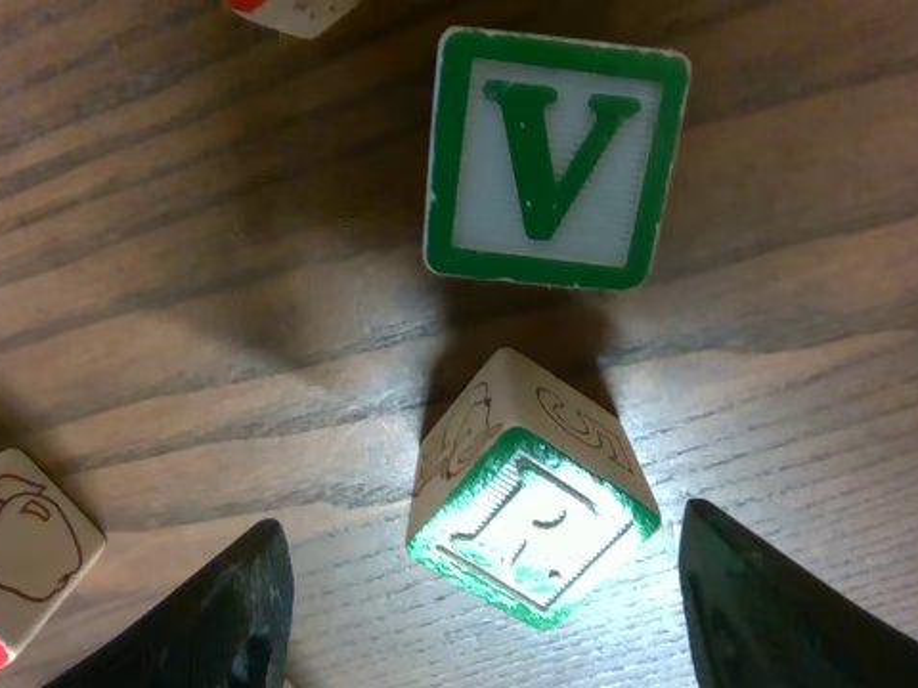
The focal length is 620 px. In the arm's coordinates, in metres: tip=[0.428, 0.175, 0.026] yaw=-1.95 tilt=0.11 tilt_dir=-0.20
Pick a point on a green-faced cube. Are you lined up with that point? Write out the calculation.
Green-faced cube: at (534, 503)
Spot straight below the gripper: (469, 558)
Gap right in the picture: about 0.010 m
Gap up in the picture: about 0.010 m
Picture right, in the arm's axes = (cos(yaw), sin(yaw)) = (cos(-1.95), sin(-1.95)) = (-0.370, -0.929)
Picture up, in the arm's axes = (-sin(yaw), cos(yaw)) = (0.929, -0.370)
Move = gap right * picture right + gap up * picture up = 0.010 * (-0.370, -0.929) + 0.010 * (0.929, -0.370) = (0.006, -0.013) m
Goal = tip + move = (0.428, 0.175) + (0.006, -0.013) = (0.434, 0.162) m
Length of the move = sqrt(0.006^2 + (-0.013)^2) = 0.014 m
Lined up (within 0.02 m)? 0.014 < 0.02, so yes
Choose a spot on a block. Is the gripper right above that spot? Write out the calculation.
Block: at (559, 107)
Spot straight below the gripper: (469, 558)
Gap right in the picture: about 0.010 m
Gap up in the picture: about 0.066 m
Picture right, in the arm's axes = (cos(yaw), sin(yaw)) = (cos(-1.95), sin(-1.95)) = (-0.370, -0.929)
Picture up, in the arm's axes = (-sin(yaw), cos(yaw)) = (0.929, -0.370)
Move = gap right * picture right + gap up * picture up = 0.010 * (-0.370, -0.929) + 0.066 * (0.929, -0.370) = (0.058, -0.034) m
Goal = tip + move = (0.428, 0.175) + (0.058, -0.034) = (0.486, 0.141) m
Length of the move = sqrt(0.058^2 + (-0.034)^2) = 0.067 m
Lined up (within 0.02 m)? 0.067 >= 0.02, so no
